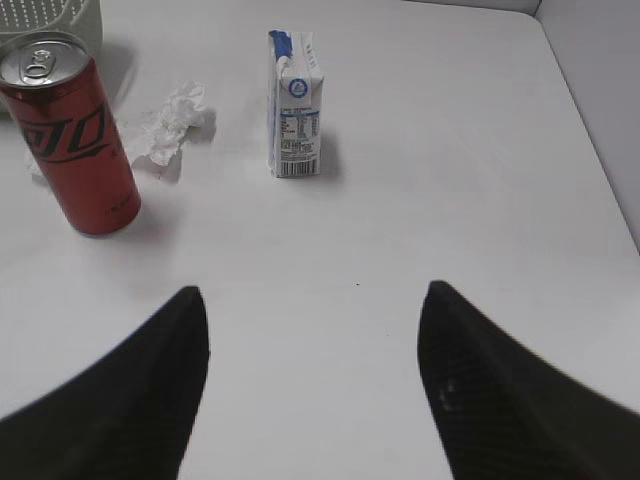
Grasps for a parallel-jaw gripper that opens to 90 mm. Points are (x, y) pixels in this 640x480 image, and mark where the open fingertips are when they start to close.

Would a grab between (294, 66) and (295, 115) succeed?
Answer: No

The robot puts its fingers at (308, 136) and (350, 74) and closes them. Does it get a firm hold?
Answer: No

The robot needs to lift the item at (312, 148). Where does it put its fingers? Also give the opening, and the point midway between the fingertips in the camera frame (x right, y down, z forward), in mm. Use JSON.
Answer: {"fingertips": [[256, 89], [328, 83]], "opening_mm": 58, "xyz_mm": [-23, -107, 390]}

